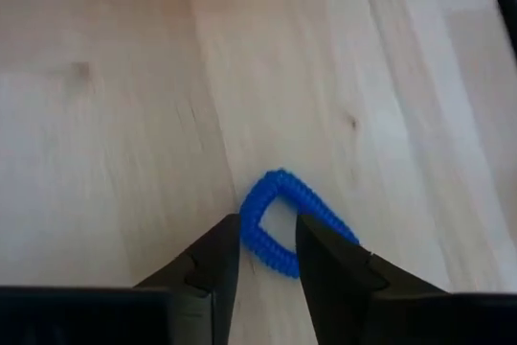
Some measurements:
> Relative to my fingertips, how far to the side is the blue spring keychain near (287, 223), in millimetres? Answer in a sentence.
The side-to-side move that centers the gripper on the blue spring keychain near (287, 223) is 10 millimeters to the right.
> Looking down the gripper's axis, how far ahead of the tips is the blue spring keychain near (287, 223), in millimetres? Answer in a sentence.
The along-axis distance from the fingertips to the blue spring keychain near (287, 223) works out to 20 millimeters.
